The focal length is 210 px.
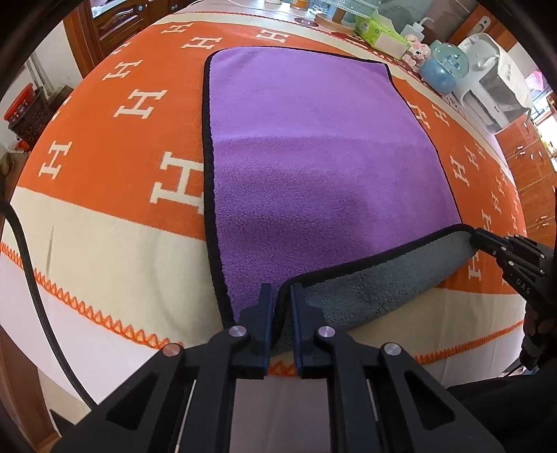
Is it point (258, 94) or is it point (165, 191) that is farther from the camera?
point (258, 94)

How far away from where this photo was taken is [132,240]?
0.13 meters

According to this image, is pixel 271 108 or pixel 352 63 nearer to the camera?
pixel 271 108

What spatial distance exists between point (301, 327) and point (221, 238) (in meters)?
0.08

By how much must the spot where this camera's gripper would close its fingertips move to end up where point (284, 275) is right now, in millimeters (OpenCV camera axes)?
(5, -9, 7)

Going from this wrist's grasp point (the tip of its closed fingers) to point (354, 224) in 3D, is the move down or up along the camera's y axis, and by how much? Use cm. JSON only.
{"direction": "up", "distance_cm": 4.4}

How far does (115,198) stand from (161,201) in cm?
4.3

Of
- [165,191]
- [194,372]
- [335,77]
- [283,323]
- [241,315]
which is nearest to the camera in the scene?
[194,372]

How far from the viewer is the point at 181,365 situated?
0.06m

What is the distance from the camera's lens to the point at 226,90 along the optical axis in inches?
6.72

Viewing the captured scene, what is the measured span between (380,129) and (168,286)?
256 millimetres

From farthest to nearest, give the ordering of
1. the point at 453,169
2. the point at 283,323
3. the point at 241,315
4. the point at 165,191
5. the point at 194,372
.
the point at 453,169 → the point at 165,191 → the point at 283,323 → the point at 241,315 → the point at 194,372

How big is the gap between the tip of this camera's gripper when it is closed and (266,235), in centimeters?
3.8

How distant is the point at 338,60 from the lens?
0.23 metres

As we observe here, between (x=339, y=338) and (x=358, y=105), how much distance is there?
24.4cm

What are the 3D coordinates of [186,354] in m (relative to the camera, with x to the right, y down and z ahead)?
(-0.035, 0.045, 0.068)

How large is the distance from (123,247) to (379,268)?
7.39 inches

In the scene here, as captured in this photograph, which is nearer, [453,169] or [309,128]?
[309,128]

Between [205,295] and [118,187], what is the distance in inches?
4.35

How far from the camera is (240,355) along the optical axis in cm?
6.9

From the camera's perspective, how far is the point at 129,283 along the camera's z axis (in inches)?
4.68

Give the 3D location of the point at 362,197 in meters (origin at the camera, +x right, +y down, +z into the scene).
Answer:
(0.072, -0.032, 0.169)

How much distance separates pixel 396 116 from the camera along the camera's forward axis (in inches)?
8.62

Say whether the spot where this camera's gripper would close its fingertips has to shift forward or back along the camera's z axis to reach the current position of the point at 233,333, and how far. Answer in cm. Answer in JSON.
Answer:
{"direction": "back", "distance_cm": 5.5}

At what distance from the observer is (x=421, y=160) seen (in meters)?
0.21

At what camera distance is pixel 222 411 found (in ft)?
0.14

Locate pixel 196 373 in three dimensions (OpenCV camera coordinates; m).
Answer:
(-0.030, 0.051, 0.064)
